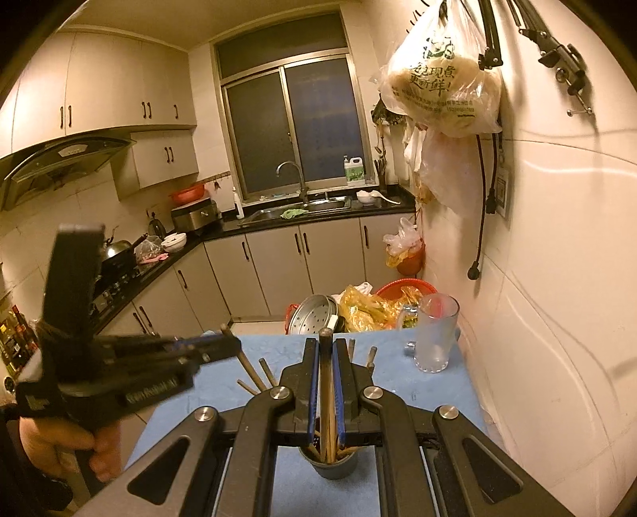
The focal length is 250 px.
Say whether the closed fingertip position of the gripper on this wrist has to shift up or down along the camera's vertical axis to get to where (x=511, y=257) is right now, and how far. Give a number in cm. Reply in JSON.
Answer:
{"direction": "up", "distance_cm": 8.5}

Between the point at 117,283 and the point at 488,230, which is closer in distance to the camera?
the point at 488,230

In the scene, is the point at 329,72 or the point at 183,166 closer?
the point at 329,72

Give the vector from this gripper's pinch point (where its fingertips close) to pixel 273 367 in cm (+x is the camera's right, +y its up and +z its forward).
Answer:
(-11.2, -16.2, 39.8)

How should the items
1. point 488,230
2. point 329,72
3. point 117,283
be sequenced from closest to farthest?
1. point 488,230
2. point 117,283
3. point 329,72

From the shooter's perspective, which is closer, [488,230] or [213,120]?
[488,230]

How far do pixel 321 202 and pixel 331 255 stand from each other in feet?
1.436

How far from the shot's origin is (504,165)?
1.166 ft

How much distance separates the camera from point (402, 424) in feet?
0.203

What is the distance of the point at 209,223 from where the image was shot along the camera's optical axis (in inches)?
61.27

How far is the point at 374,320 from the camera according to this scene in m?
0.893

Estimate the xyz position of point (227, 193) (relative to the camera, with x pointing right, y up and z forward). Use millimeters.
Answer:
(-815, 756, 1909)

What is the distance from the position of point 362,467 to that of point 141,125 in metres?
1.928

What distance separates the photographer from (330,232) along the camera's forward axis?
143.5cm

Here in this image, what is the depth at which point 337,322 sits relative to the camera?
2.697ft

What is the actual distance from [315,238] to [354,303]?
684 millimetres

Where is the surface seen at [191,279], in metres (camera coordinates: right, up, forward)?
(-0.841, 0.005, 1.420)

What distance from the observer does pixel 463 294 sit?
0.711 metres

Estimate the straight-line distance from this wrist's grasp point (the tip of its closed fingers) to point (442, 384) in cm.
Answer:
40.4

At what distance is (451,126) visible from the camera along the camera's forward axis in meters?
0.357

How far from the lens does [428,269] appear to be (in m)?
1.160

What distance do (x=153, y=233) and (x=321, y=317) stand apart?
4.955 ft

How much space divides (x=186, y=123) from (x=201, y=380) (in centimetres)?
197.7

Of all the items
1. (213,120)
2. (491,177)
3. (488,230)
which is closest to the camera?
(491,177)

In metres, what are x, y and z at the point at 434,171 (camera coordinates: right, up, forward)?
(0.272, 0.264, 0.507)

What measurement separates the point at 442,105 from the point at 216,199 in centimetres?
202.8

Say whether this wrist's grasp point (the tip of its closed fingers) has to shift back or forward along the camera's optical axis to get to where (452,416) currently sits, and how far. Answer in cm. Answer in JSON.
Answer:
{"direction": "back", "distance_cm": 6.7}
